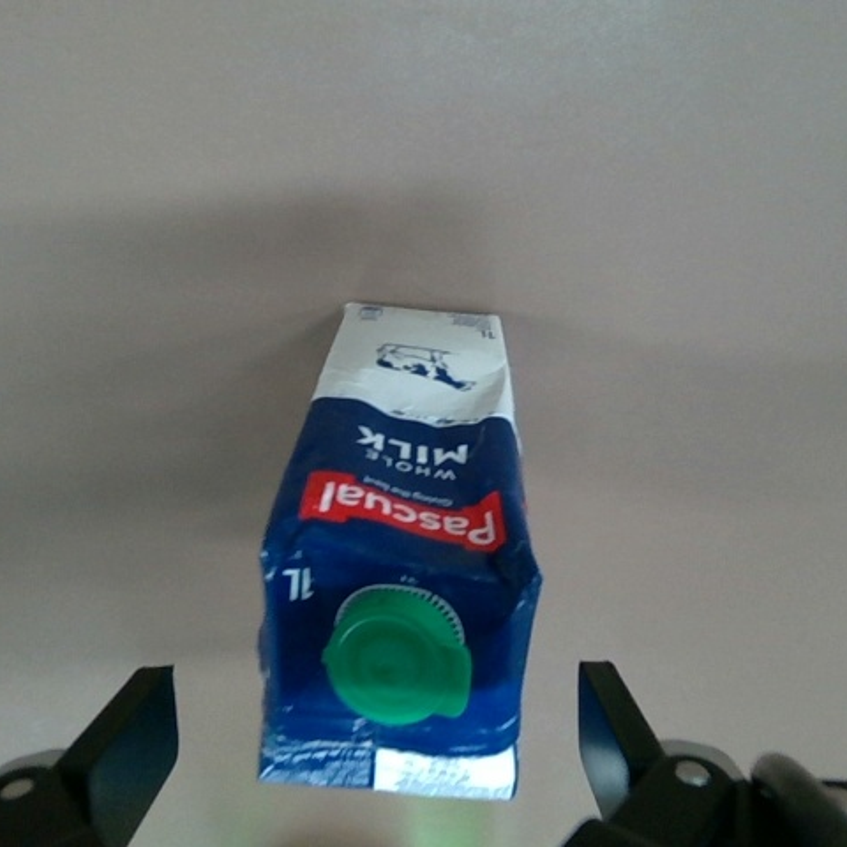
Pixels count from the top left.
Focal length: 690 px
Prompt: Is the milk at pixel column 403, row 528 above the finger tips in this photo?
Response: yes

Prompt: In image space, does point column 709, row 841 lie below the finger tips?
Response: yes

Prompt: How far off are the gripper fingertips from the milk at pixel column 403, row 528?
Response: ~1.5 inches

